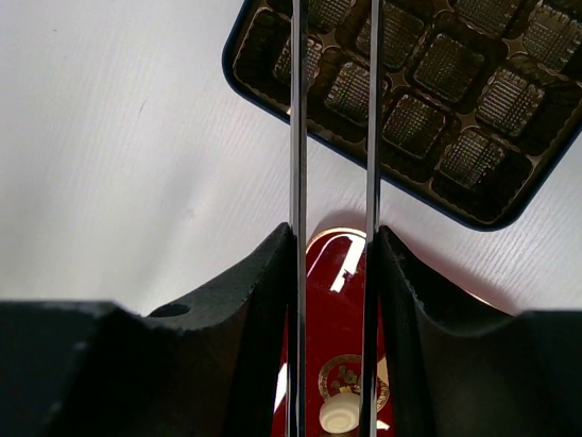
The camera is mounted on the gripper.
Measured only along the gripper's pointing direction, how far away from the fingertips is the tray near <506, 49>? Approx. 11.7 cm.
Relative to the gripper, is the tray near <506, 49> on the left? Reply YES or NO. NO
